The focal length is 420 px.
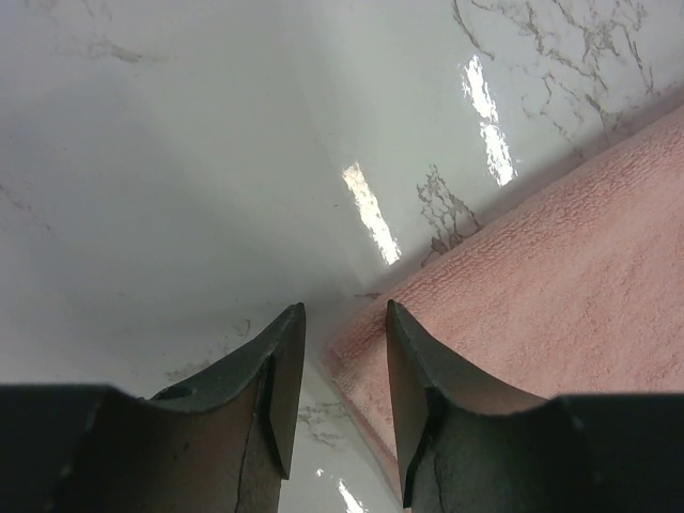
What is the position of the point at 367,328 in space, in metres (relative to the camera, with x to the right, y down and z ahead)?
(0.007, 0.026, 0.158)

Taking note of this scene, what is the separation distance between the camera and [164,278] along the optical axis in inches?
5.28

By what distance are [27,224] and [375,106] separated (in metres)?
0.112

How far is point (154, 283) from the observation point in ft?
0.438

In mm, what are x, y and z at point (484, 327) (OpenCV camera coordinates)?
(57, 29, 174)

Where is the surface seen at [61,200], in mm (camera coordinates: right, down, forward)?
(-82, -17, 119)

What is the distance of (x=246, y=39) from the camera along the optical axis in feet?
0.409

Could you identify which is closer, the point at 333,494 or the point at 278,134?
the point at 278,134

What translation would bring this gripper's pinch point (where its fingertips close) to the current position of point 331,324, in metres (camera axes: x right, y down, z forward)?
(-0.005, 0.007, 0.010)

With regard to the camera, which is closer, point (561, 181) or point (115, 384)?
point (115, 384)

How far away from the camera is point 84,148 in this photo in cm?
11.8

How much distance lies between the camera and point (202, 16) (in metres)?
0.119

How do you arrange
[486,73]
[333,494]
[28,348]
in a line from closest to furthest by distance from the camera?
[28,348] → [486,73] → [333,494]

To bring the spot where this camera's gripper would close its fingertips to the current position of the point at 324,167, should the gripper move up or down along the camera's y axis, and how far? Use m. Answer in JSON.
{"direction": "up", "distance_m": 0.050}

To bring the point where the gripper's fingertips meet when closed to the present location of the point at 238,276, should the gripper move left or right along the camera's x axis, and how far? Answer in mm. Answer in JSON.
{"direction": "left", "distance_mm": 35}

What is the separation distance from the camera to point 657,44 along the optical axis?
0.589ft

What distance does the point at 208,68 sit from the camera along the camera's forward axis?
0.405ft

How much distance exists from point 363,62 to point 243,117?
0.044 m

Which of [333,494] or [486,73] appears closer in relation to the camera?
[486,73]

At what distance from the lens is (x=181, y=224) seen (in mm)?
132

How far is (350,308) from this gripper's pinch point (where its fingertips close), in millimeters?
11

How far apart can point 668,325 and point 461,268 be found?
135 millimetres

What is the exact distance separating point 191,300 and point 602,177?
0.537 feet

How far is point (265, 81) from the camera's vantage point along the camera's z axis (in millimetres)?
130

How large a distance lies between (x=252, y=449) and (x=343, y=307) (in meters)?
0.094

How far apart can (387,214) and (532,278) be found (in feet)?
0.227

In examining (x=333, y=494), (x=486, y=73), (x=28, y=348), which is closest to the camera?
(x=28, y=348)
